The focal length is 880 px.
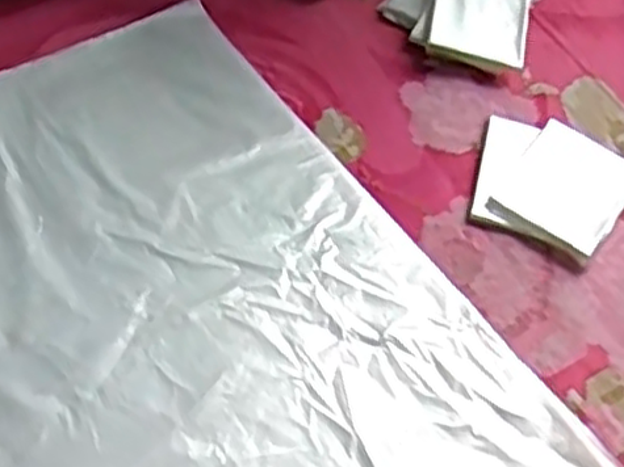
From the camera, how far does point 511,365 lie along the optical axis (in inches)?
17.07

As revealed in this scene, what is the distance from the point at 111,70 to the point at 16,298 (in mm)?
160

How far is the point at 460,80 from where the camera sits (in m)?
0.551

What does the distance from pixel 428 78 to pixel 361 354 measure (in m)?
0.205

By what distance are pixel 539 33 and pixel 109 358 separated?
1.159 feet

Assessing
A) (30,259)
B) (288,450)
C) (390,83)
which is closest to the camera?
(288,450)

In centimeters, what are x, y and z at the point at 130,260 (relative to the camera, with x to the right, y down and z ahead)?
(-9.2, 1.4, 44.3)

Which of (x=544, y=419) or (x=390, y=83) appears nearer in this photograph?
(x=544, y=419)

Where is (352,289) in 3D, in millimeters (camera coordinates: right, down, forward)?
(21, 28, 446)

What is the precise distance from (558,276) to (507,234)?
35 mm

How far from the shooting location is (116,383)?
401 mm

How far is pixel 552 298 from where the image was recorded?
18.23 inches

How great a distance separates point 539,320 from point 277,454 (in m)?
0.156

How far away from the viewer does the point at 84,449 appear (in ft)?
1.247

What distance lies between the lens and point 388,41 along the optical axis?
568 mm

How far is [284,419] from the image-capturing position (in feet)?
1.320

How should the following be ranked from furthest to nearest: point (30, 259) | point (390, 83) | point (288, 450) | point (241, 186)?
point (390, 83)
point (241, 186)
point (30, 259)
point (288, 450)

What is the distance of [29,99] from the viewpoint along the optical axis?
0.496 metres

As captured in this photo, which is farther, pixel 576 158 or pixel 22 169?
pixel 576 158

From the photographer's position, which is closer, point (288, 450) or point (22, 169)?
point (288, 450)

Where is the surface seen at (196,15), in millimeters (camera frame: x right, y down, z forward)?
(-71, -134, 537)

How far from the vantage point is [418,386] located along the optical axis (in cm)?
42.1

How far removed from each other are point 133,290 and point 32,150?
0.105m
